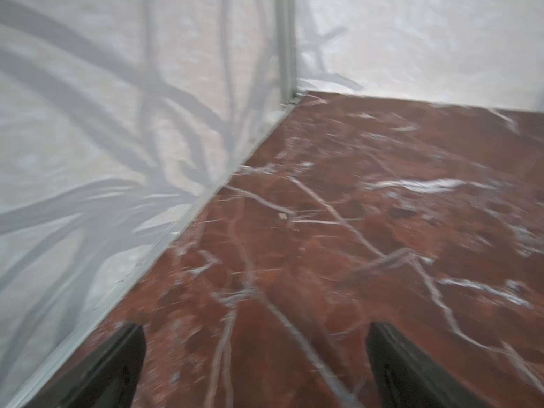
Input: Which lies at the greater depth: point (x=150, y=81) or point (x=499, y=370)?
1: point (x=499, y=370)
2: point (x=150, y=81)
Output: 2
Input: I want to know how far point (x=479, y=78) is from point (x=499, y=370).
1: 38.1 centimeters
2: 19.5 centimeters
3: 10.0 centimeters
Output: 1
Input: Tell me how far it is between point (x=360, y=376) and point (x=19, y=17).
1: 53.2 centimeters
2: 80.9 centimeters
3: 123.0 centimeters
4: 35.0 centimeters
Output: 4
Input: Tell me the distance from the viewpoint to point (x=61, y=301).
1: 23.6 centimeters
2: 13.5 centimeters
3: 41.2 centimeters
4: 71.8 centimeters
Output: 1
